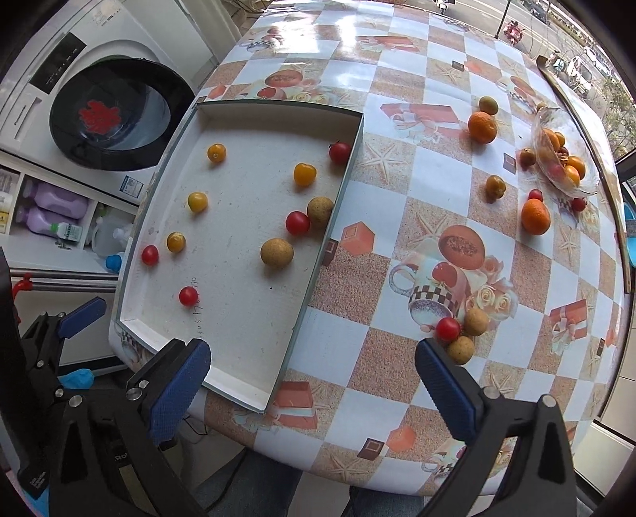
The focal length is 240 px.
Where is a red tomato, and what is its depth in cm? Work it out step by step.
Location: (297, 223)
Opposite edges: (285, 223), (309, 223)
Apparent size = 309 - 285 = 24 px
Actual size: about 2.1 cm
Depth = focal length * actual size / apparent size = 240 * 2.1 / 24 = 21.0 cm
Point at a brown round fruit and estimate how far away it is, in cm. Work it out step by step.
Location: (277, 252)
Opposite edges: (261, 247), (292, 258)
Apparent size = sqrt((292 - 261)^2 + (258 - 247)^2) = 33 px
Actual size: about 2.9 cm
Depth = focal length * actual size / apparent size = 240 * 2.9 / 33 = 21.1 cm
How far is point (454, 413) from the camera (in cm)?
6.6
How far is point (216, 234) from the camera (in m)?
0.24
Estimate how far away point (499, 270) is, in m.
0.19
